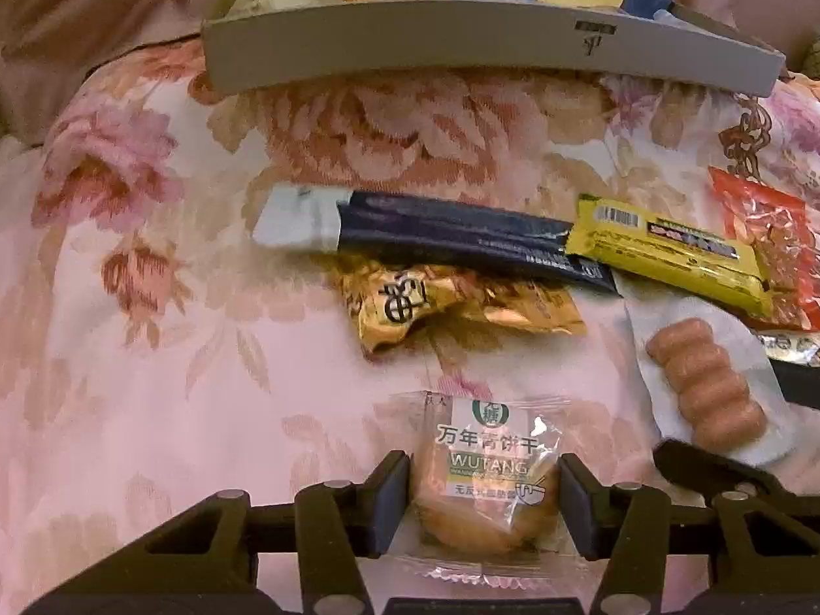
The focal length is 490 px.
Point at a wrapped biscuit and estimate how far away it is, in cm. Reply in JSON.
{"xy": [485, 490], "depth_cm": 13.4}
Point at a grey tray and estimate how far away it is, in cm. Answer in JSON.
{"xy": [490, 51], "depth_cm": 19.9}
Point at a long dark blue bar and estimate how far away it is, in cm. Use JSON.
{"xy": [439, 231], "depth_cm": 21.3}
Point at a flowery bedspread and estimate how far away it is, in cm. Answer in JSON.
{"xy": [119, 317], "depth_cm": 17.0}
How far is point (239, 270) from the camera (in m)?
0.20
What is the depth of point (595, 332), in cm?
21.4
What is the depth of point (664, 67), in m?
0.23
